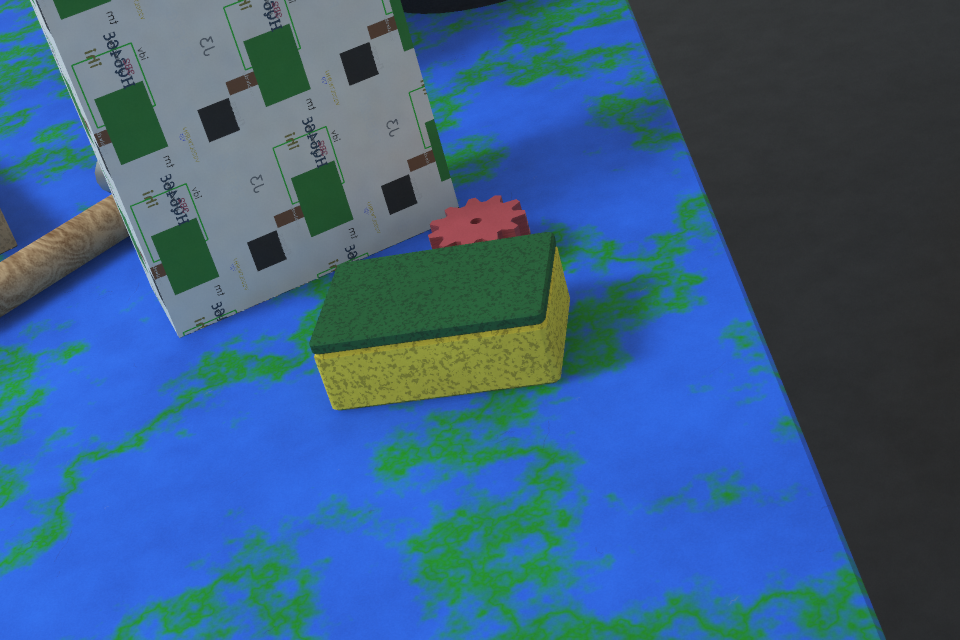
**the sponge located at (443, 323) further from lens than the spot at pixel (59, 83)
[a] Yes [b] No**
b

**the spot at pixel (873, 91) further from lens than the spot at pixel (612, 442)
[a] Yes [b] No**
a

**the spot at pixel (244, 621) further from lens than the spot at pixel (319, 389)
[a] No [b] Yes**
a

